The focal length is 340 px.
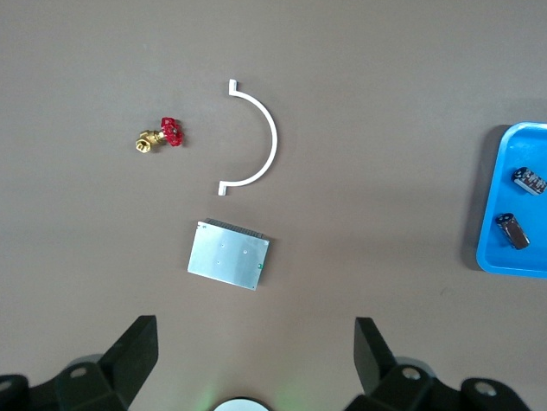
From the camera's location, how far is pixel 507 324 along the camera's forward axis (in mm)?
634

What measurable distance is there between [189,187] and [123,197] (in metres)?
0.129

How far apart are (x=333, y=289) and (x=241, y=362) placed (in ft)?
0.800

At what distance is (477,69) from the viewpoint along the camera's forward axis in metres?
0.555

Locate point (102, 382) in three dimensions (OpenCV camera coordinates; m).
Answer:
(-0.054, 0.056, 0.105)

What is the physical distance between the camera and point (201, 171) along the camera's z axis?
611 mm

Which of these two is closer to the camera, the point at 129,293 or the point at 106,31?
the point at 106,31

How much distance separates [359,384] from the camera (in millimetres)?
674

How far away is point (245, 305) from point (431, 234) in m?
0.376

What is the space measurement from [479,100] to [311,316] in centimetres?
48.9

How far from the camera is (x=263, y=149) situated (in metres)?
0.598

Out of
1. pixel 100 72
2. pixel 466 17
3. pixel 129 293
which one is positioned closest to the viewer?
pixel 466 17

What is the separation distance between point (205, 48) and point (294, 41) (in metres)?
0.152

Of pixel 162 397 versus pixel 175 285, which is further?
pixel 162 397

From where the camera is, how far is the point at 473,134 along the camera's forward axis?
574mm

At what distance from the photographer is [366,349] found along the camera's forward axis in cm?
12.5

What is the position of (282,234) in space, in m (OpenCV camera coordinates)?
(0.016, 0.055, 0.624)

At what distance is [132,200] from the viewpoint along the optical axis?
2.059ft

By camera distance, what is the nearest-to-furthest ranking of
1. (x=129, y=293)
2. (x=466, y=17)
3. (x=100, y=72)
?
(x=466, y=17) → (x=100, y=72) → (x=129, y=293)

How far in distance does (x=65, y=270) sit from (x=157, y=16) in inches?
19.90

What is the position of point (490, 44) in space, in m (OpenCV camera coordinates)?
(0.358, -0.265, 0.547)

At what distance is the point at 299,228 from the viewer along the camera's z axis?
2.036 ft
